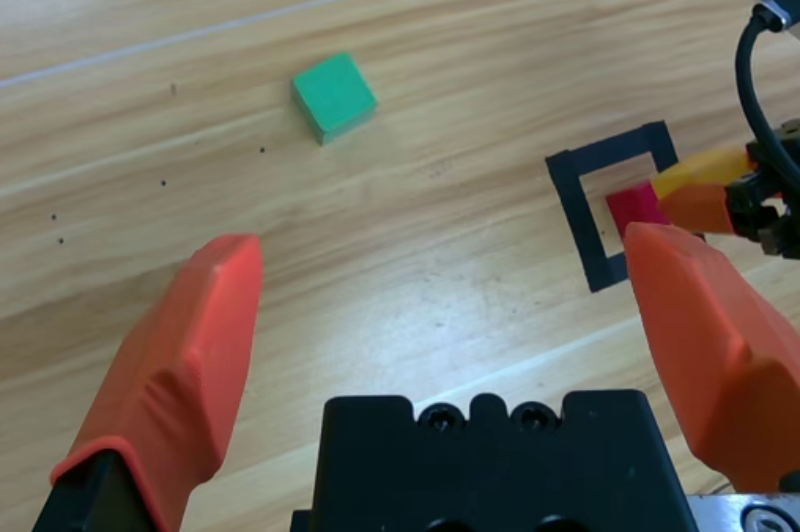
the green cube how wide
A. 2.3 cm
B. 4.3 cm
B.

